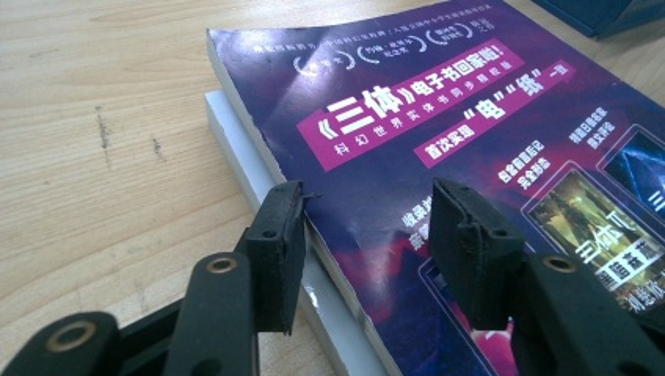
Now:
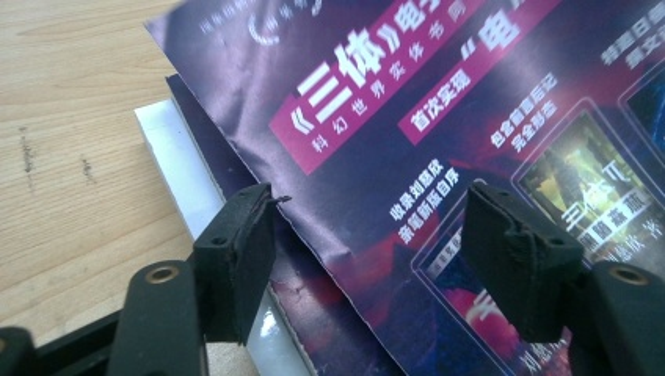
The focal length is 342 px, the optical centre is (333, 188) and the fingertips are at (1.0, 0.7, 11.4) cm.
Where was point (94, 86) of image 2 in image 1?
[161, 71]
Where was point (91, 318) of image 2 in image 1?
[167, 287]
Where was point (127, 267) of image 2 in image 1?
[197, 242]
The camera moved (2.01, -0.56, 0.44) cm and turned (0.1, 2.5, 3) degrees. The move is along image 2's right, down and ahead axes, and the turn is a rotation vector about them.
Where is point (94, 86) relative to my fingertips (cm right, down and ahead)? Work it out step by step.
Same point in image 1: (161, 71)
Lens distortion: small
Without the rotation = (161, 71) rotated by (-0.1, -2.5, -3) degrees = (136, 79)
Parallax in x = 136 - 94 = 42 px
Pixels from centre = 136 - 333 = -197 px
Depth = (focal length * move right - pixels from centre * move ahead) / parallax = (342 * 2.01 - (-197) * 0.44) / 42 = (687.42 - (-86.68)) / 42 = 774.1 / 42 = 18.4 cm
Right of the camera = (x - centre x) * depth / focal length = (94 - 333) * 18.4 / 342 = -12.9 cm
Down from the camera = (y - centre y) * depth / focal length = (86 - 188) * 18.4 / 342 = -5.5 cm
Offset = (right, down, depth) - fingertips = (-12.9, -5.5, 18.4) - (1.0, 0.7, 11.4) = (-13.9, -6.2, 7.0) cm
Would closing now pinch that exact spot? no
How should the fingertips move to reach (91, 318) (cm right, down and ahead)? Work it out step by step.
Same point in image 1: (167, 287)
Lens distortion: small
Without the rotation = (167, 287) rotated by (-0.1, -2.5, -3) degrees = (154, 299)
Parallax in x = 154 - 91 = 63 px
Pixels from centre = 154 - 333 = -179 px
Depth = (focal length * move right - pixels from centre * move ahead) / parallax = (342 * 2.01 - (-179) * 0.44) / 63 = (687.42 - (-78.76)) / 63 = 766.18 / 63 = 12.2 cm
Right of the camera = (x - centre x) * depth / focal length = (91 - 333) * 12.2 / 342 = -8.6 cm
Down from the camera = (y - centre y) * depth / focal length = (318 - 188) * 12.2 / 342 = 4.6 cm
Offset = (right, down, depth) - fingertips = (-8.6, 4.6, 12.2) - (1.0, 0.7, 11.4) = (-9.6, 3.9, 0.8) cm
Would closing now pinch that exact spot? no
